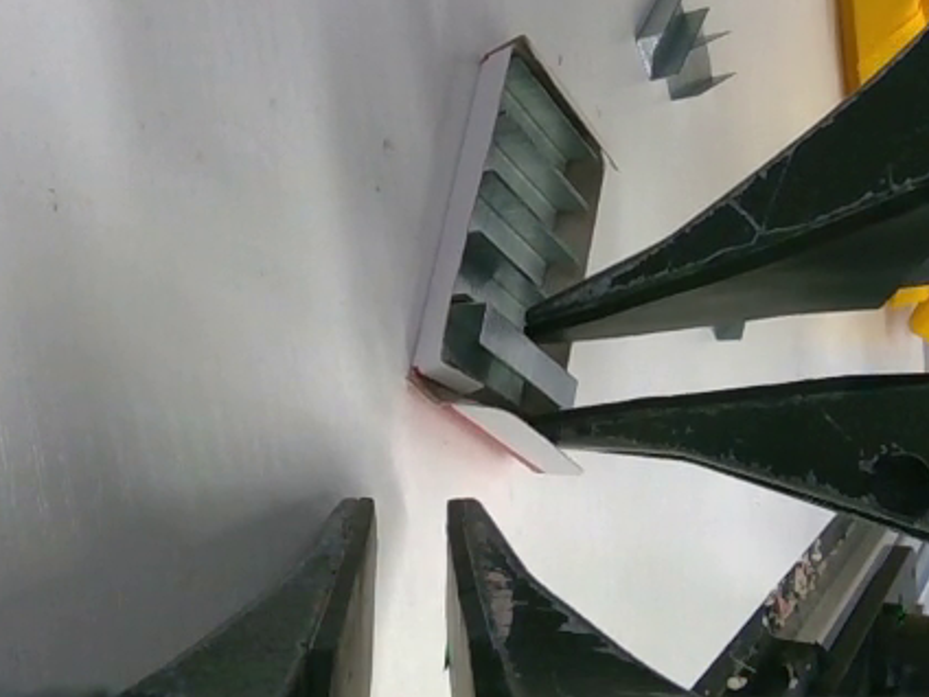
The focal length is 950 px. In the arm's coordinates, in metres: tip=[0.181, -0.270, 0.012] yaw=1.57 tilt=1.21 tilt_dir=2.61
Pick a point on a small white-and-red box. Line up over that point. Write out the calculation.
Small white-and-red box: pixel (467, 202)
Where the gripper would land: (408, 520)
Offset right in the picture: about 0.022 m
Offset up in the picture: about 0.055 m
Picture right, in the arm's axes = (cos(yaw), sin(yaw)) = (cos(1.57), sin(1.57)) = (0.001, 1.000)
Picture up, in the arm's axes = (-sin(yaw), cos(yaw)) = (-1.000, 0.001)
Move = offset right * picture right + offset up * picture up = 0.022 * (0.001, 1.000) + 0.055 * (-1.000, 0.001) = (-0.055, 0.022) m
New position = tip + move = (0.181, -0.270) + (-0.055, 0.022) = (0.126, -0.248) m
Length of the move = sqrt((-0.055)^2 + 0.022^2) = 0.059 m
Lined up already (within 0.02 m)? 0.059 >= 0.02, so no
